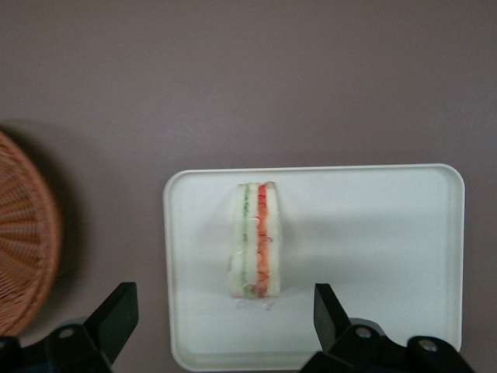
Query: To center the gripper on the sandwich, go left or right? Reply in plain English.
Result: Right, judging by the image.
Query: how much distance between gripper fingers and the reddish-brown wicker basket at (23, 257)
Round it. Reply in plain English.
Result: I estimate 0.36 meters.
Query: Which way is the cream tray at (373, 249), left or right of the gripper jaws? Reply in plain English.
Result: Going by the photo, right.
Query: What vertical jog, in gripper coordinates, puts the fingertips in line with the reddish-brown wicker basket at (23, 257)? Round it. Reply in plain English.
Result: It's 0.07 meters down in the gripper's frame.
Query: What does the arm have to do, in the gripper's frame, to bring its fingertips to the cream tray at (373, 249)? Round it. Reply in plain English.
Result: You'd move 0.17 meters right, 0.06 meters down and 0.22 meters forward.
